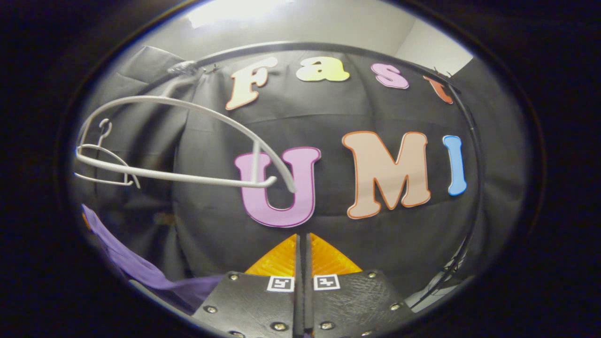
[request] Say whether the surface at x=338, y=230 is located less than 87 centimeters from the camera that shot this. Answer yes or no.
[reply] yes
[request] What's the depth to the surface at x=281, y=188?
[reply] I'd say 46.6 centimeters.
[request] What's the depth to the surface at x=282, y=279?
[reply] Somewhere near 6.2 centimeters.
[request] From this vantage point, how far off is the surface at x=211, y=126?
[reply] I'd say 56.2 centimeters.
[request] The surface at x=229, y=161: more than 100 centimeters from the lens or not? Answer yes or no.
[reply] no
